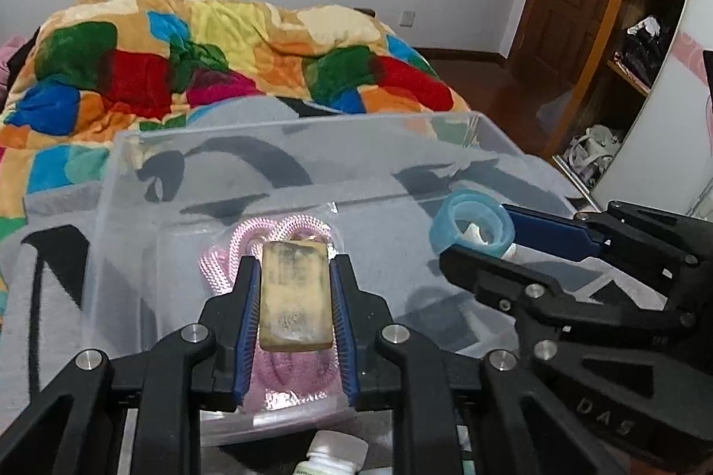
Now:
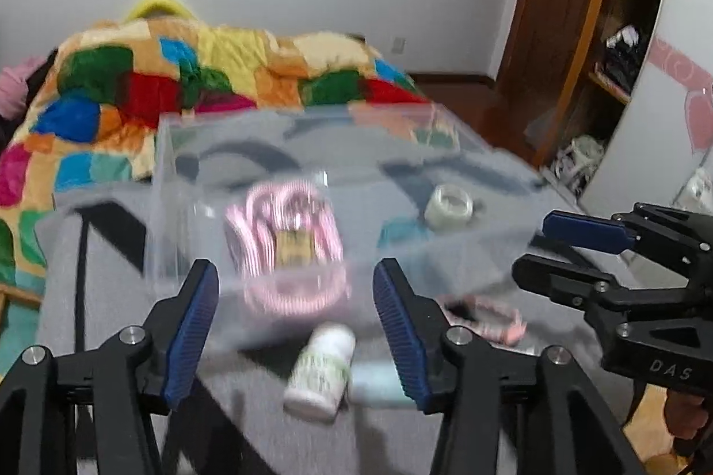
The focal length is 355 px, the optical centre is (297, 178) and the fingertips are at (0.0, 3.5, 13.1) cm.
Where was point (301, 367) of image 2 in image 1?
out of view
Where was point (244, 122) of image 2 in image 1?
[239, 113]
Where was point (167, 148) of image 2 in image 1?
[121, 166]
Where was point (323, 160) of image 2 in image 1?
[331, 161]
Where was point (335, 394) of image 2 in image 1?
out of view
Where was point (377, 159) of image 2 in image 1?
[394, 164]
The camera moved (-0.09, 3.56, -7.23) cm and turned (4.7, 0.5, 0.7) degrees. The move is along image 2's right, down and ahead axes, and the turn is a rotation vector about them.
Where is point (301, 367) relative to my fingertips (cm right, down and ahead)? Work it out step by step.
Match in image 1: out of view, so can't triangulate
Depth ≈ 16.4 cm
Right of the camera ≈ 0.2 cm
Down from the camera ≈ 9.7 cm
From the fingertips = (right, down, depth) - fingertips = (0.2, 9.7, 16.4) - (0.0, 3.5, 13.1) = (0.2, 6.2, 3.3) cm
Between the fingers? no
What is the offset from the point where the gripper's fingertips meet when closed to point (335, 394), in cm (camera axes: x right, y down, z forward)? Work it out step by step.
Match in image 1: out of view, so can't triangulate
Depth ≈ 15.1 cm
Right of the camera ≈ 1.9 cm
Down from the camera ≈ 10.7 cm
From the fingertips = (right, down, depth) - fingertips = (1.9, 10.7, 15.1) - (0.0, 3.5, 13.1) = (1.9, 7.2, 2.0) cm
Between the fingers? no
